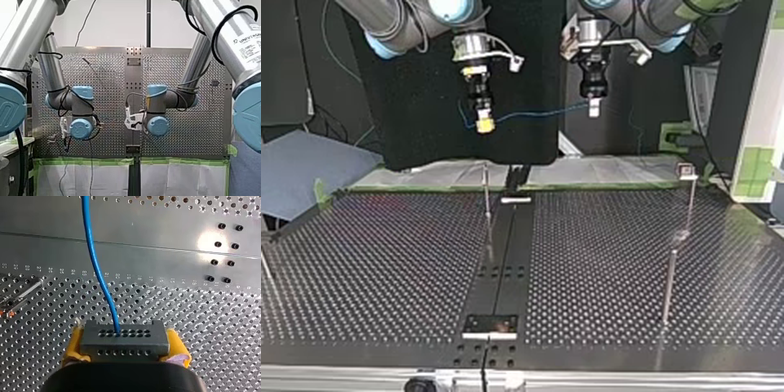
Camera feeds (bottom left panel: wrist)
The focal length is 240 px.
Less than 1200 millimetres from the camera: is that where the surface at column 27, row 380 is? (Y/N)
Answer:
Y.
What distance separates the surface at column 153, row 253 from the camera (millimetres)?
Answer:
It's 432 millimetres away.
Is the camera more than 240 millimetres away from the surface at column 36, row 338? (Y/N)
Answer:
Y.
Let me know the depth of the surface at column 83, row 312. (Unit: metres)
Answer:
The depth is 0.456 metres.
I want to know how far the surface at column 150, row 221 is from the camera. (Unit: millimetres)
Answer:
Approximately 418 millimetres.
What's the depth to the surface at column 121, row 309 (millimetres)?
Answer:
Close to 458 millimetres.
